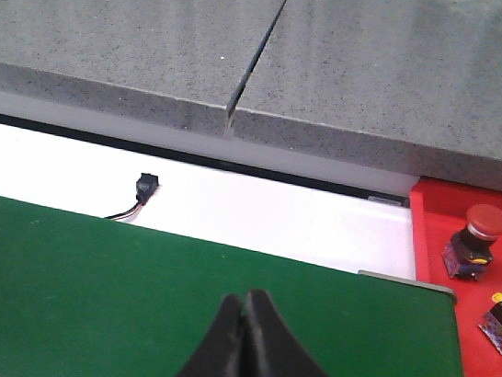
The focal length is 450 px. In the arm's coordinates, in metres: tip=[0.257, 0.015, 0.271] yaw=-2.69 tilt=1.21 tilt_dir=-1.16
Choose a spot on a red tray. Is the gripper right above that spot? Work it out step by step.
Red tray: pixel (427, 233)
Going straight down, the gripper lands: below the image
Error right in the image ≈ 0.221 m
Error up in the image ≈ 0.289 m
Image right, in the arm's axes = (cos(yaw), sin(yaw)) = (cos(-2.69), sin(-2.69)) = (-0.900, -0.436)
Image up, in the arm's axes = (-sin(yaw), cos(yaw)) = (0.436, -0.900)
Move = error right · image right + error up · image up = 0.221 · (-0.900, -0.436) + 0.289 · (0.436, -0.900) = (-0.073, -0.356) m
Target = tip + move = (0.257, 0.015) + (-0.073, -0.356) = (0.184, -0.341) m
Length of the move = √((-0.073)² + (-0.356)²) = 0.363 m
Lined up (within 0.02 m)? 0.363 ≥ 0.02, so no
